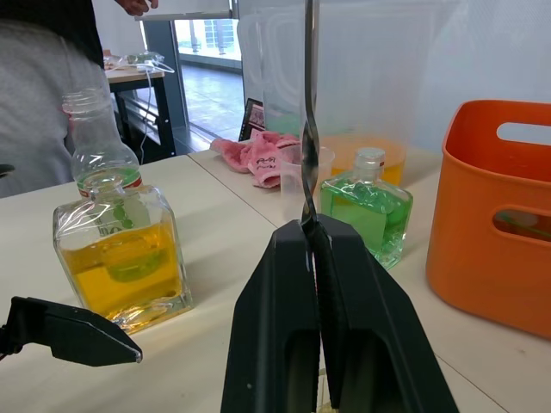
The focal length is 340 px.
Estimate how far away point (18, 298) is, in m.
0.17
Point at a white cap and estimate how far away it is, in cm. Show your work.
Position in the image: (370, 158)
Opposite edges: (355, 157), (384, 159)
Size in the image = sqrt((384 - 355)**2 + (159 - 157)**2) = 29 px
True size ~ 2.9 cm
Depth = focal length * true size / size in the image = 340 * 2.9 / 29 = 34.0 cm
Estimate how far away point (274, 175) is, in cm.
50.7
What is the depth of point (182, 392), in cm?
25.2
